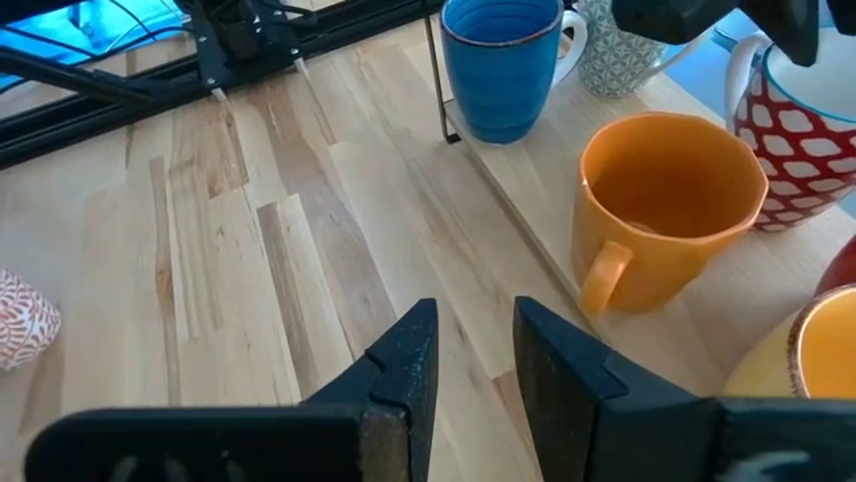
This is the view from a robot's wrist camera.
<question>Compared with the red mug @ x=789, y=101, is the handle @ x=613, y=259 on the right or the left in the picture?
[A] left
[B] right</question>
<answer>[A]</answer>
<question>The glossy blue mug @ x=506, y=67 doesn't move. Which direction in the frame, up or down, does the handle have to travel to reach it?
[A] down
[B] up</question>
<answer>[B]</answer>
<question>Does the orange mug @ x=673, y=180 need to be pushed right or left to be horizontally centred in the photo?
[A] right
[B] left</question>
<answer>[B]</answer>
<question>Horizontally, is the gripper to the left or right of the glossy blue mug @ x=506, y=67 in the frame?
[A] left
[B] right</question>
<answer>[A]</answer>
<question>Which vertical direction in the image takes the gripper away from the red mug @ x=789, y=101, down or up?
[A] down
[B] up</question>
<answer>[A]</answer>
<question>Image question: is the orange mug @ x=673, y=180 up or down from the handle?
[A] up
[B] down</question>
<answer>[A]</answer>
